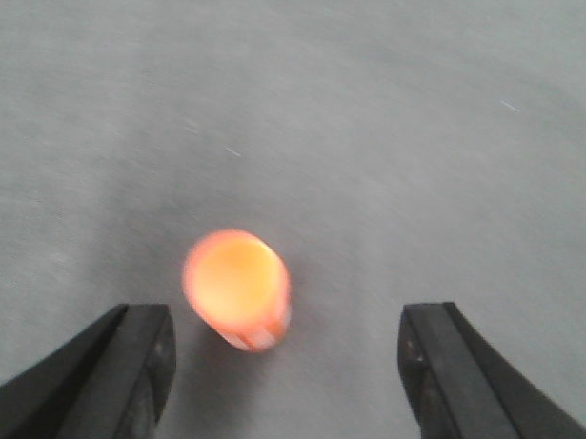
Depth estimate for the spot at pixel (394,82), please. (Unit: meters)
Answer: 0.348 meters
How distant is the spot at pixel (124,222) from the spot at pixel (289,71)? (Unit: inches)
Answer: 6.4 inches
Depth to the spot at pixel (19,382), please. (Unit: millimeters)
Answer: 79 millimeters
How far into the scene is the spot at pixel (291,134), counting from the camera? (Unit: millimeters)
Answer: 333 millimeters
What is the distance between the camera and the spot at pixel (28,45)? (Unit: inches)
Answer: 14.6 inches
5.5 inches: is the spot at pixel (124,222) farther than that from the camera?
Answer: Yes
